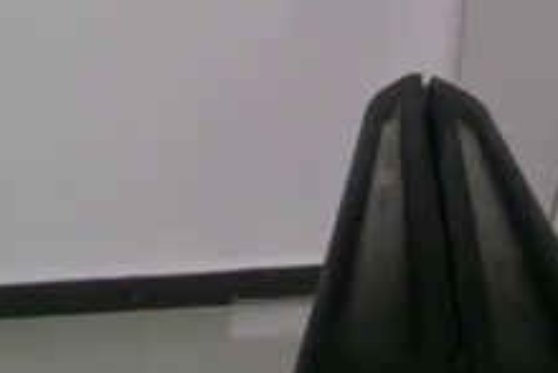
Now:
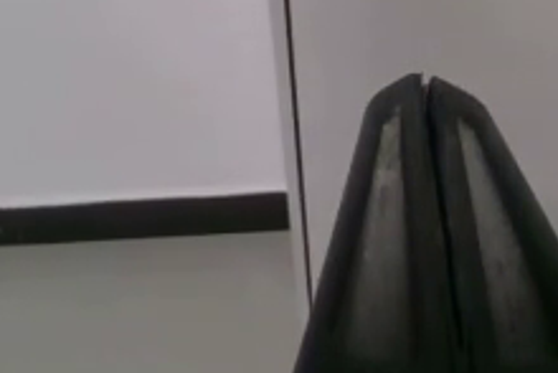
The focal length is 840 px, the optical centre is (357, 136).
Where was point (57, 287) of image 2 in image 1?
[199, 355]
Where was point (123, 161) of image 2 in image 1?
[270, 232]
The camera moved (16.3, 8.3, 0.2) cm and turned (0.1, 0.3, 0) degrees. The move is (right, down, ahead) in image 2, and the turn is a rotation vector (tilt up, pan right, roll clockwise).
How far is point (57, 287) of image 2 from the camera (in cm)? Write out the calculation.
In image 1: (199, 355)
Lens distortion: small
Without the rotation = (199, 355) rotated by (-0.1, -0.3, 0) degrees = (194, 357)
Parallax in x = 194 − 57 = 137 px
Pixels from centre = 194 − 357 = -163 px
Depth = (focal length × move right − pixels from centre × move ahead) ÷ parallax = (840 × 16.3 − (-163) × 0.2) ÷ 137 = (13692 − (-32.6)) ÷ 137 = 13724.6 ÷ 137 = 100.2 cm
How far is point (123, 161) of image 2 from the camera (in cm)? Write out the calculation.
In image 1: (270, 232)
Lens distortion: small
Without the rotation = (270, 232) rotated by (-0.1, -0.3, 0) degrees = (266, 234)
Parallax in x = 266 − 123 = 143 px
Pixels from centre = 266 − 357 = -91 px
Depth = (focal length × move right − pixels from centre × move ahead) ÷ parallax = (840 × 16.3 − (-91) × 0.2) ÷ 143 = (13692 − (-18.2)) ÷ 143 = 13710.2 ÷ 143 = 95.9 cm
